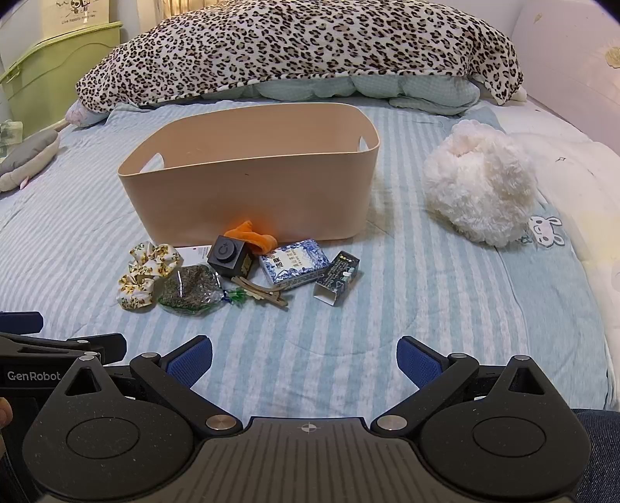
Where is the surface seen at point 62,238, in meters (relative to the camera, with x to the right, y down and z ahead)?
(-0.419, -0.057, 0.362)

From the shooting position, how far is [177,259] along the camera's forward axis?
0.972ft

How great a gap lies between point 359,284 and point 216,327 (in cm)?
15.2

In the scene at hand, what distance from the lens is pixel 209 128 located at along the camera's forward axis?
40.1 cm

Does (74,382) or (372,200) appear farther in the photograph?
(372,200)

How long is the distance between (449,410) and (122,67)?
120.6 centimetres

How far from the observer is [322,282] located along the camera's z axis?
27.4cm

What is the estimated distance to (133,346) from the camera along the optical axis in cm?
25.3

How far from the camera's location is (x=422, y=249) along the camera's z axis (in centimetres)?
33.1

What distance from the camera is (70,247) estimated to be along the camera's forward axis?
1.140ft

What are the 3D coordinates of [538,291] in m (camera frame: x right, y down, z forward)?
(0.291, 0.025, 0.281)

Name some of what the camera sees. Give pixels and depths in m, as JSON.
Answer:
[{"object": "beige bin", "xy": [248, 201], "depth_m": 0.283}, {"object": "small dark carton", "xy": [337, 277], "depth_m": 0.277}, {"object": "fluffy white toy", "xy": [479, 190], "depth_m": 0.304}, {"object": "blue-and-white box", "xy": [297, 263], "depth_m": 0.293}, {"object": "black cube", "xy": [229, 255], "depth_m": 0.277}]

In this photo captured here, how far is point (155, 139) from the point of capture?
1.151 feet

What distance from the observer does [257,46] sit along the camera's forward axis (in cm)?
63.3

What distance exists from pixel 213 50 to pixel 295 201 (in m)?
0.753

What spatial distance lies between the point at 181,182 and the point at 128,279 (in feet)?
0.411

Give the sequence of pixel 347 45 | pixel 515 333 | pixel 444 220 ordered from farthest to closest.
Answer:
pixel 347 45 > pixel 444 220 > pixel 515 333

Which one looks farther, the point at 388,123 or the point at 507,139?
the point at 388,123
